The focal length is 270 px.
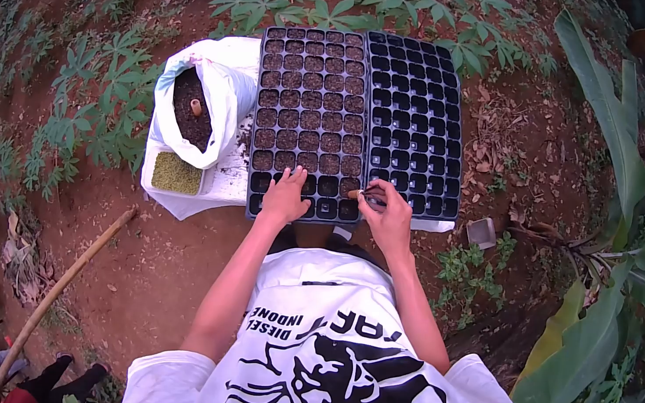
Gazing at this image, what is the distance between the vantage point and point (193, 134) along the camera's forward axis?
20.84 inches

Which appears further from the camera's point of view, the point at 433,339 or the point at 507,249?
the point at 507,249

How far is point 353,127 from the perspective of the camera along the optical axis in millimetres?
632

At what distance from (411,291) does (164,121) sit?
605mm

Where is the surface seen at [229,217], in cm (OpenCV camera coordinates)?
(-48.6, 8.0, 135.7)

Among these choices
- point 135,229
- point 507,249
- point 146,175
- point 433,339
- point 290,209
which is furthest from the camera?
point 135,229

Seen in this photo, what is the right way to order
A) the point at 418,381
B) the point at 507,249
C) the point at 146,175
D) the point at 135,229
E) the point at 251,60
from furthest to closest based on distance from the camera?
1. the point at 135,229
2. the point at 507,249
3. the point at 251,60
4. the point at 146,175
5. the point at 418,381

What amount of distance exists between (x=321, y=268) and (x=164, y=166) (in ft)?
1.606

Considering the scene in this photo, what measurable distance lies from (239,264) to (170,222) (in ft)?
4.011

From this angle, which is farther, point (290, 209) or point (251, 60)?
point (251, 60)

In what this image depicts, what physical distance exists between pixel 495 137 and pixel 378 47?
1160mm

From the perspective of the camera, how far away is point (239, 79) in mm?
562

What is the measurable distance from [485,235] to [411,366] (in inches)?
53.72

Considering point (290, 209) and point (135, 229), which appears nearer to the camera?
point (290, 209)

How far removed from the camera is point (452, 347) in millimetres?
1472

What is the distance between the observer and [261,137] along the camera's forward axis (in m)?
0.615

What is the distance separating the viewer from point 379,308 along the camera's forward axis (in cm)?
36.5

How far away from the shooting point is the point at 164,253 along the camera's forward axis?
1392 millimetres

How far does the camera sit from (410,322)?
40.0 centimetres

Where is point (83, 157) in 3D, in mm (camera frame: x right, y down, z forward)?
(-1501, -324, 1190)

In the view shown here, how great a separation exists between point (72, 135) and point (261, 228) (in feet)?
2.675

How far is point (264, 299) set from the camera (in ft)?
1.139

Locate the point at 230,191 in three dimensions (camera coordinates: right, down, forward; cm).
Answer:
(-23.0, -2.7, 64.8)
